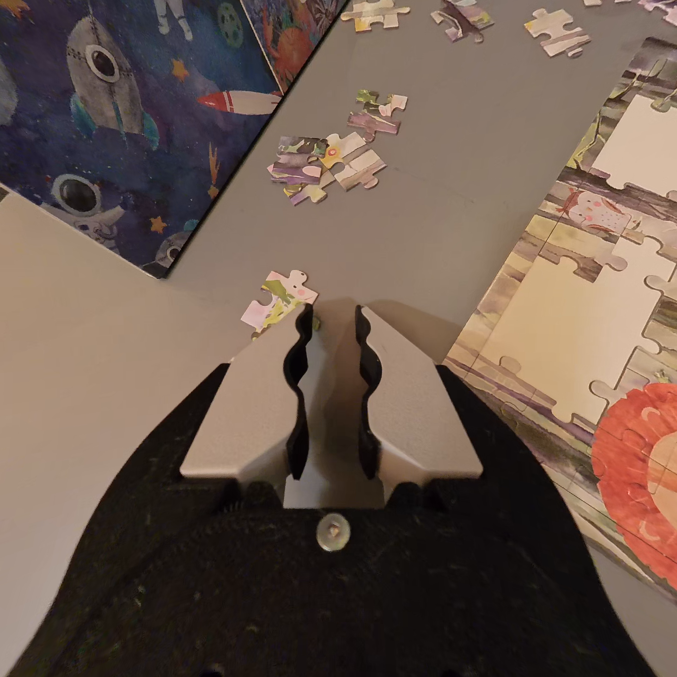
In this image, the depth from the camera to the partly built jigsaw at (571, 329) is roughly 5.8 inches.
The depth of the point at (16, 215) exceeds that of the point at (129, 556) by 5.3 inches.
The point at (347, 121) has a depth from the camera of 7.4 inches.
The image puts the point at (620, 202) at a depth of 6.4 inches.
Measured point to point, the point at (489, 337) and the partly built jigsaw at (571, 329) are 1.7 inches apart.
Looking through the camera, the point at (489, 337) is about 5.9 inches away.
